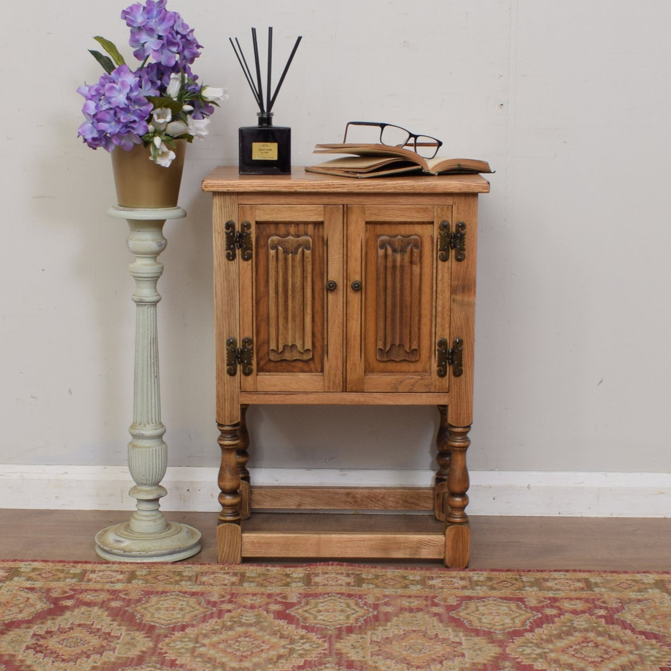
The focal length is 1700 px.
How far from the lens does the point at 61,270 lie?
212 inches

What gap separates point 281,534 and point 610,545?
104 cm

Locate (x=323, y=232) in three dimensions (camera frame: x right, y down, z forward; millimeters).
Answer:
(-30, -267, 4400)

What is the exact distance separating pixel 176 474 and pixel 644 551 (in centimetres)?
154

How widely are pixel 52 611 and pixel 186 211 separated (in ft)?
5.13

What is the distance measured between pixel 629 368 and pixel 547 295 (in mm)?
373

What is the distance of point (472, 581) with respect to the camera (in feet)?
14.9

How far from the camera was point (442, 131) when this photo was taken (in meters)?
5.19

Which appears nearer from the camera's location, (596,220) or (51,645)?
(51,645)

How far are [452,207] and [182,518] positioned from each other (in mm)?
1585

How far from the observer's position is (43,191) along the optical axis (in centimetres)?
531

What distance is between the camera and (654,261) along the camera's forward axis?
5325 mm

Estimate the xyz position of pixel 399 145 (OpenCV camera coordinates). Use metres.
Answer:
(0.20, -0.59, 5.26)

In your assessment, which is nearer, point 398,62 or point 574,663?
point 574,663

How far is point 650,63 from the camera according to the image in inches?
202

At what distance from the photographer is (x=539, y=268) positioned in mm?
5317

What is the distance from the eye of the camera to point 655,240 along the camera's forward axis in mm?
5302

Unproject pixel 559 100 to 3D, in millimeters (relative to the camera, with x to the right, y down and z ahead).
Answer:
(679, -713, 5159)

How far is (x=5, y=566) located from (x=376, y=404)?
115 centimetres

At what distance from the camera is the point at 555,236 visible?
5.28 m

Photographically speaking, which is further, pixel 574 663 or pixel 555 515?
pixel 555 515
